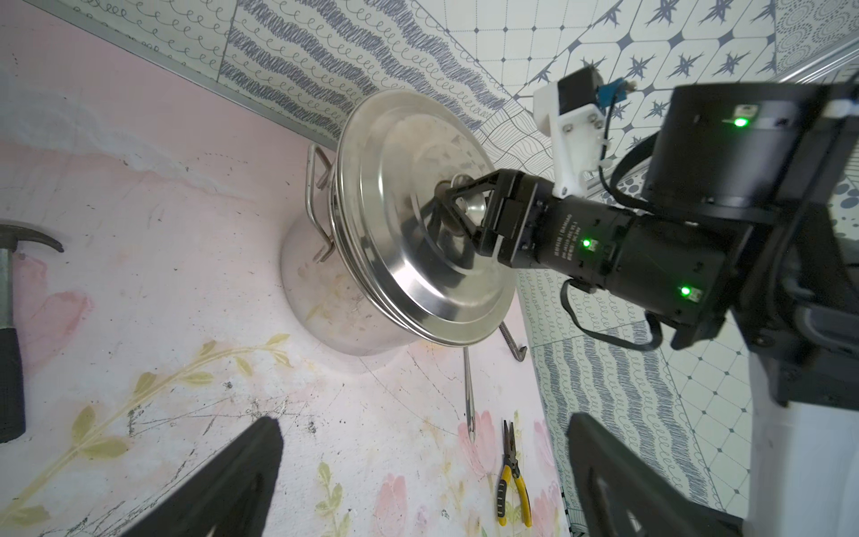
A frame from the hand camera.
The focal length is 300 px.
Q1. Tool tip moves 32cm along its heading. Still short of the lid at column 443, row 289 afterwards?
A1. No

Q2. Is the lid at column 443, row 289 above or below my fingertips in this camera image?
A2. Above

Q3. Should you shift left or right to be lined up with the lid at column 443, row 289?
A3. Right

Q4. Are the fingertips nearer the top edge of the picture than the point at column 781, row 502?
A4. Yes

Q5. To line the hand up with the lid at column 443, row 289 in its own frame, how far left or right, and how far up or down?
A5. Right: 1.9cm, down: 6.8cm

